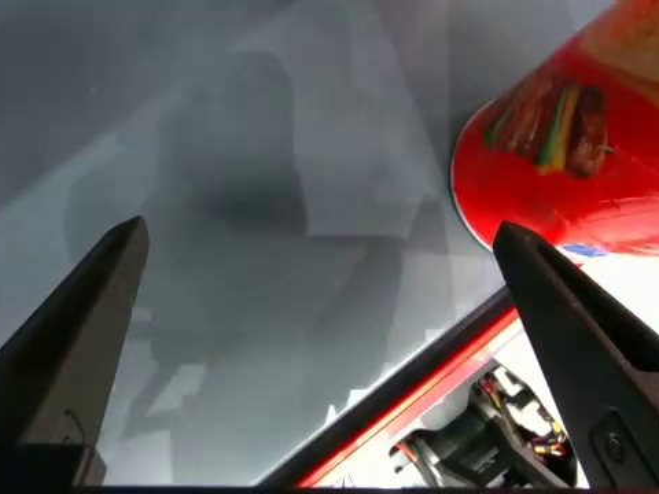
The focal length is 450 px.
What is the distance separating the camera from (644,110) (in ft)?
0.289

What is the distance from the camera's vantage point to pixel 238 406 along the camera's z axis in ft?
0.523

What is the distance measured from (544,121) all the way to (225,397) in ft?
0.435

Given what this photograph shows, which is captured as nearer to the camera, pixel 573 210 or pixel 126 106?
pixel 573 210

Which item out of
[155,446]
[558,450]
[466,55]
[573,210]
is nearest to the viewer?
[573,210]

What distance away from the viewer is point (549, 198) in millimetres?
125

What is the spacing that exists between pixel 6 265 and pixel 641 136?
0.194m

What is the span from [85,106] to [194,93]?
0.139 ft

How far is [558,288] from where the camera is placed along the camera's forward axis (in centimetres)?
10.1

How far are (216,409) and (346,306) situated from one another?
61mm

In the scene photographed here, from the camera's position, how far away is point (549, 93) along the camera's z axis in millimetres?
118

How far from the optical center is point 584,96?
0.104m

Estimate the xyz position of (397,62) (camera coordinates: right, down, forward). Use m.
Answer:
(0.026, -0.072, 0.180)

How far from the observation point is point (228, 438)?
0.158 meters

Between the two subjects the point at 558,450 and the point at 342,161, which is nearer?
the point at 342,161

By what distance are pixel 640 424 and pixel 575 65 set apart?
0.255 feet

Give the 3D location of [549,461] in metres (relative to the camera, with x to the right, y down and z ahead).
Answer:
(0.460, 0.453, 0.977)

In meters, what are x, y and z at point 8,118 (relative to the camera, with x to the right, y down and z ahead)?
(-0.124, -0.050, 0.163)

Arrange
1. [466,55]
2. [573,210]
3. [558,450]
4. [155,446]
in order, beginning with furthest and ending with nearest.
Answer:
[558,450] > [466,55] > [155,446] > [573,210]

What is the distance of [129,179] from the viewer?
6.50 inches

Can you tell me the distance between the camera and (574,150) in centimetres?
10.9

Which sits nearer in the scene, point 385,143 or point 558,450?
point 385,143

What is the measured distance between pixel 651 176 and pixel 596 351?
36 millimetres
